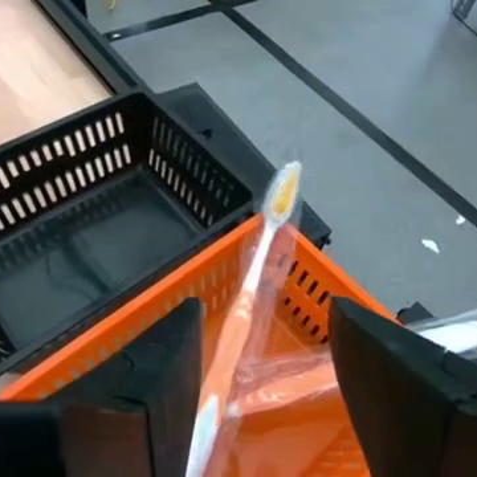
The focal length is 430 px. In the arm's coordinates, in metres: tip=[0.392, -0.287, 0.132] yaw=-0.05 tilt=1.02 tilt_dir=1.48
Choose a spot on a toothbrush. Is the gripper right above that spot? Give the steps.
Toothbrush: at (281, 196)
Going straight down, the gripper lands at: (231, 413)
Gap right in the image ~ 0.020 m
Gap up in the image ~ 0.086 m
Image right, in the arm's axes = (cos(yaw), sin(yaw)) = (cos(-0.05), sin(-0.05)) = (0.999, -0.050)
Image up, in the arm's axes = (-sin(yaw), cos(yaw)) = (0.050, 0.999)
Move = gap right * image right + gap up * image up = 0.020 * (0.999, -0.050) + 0.086 * (0.050, 0.999) = (0.024, 0.085) m
Goal = tip + move = (0.392, -0.287) + (0.024, 0.085) = (0.416, -0.202) m
Distance to move = sqrt(0.024**2 + 0.085**2) = 0.088 m
Lined up (within 0.02 m)? 0.088 >= 0.02, so no
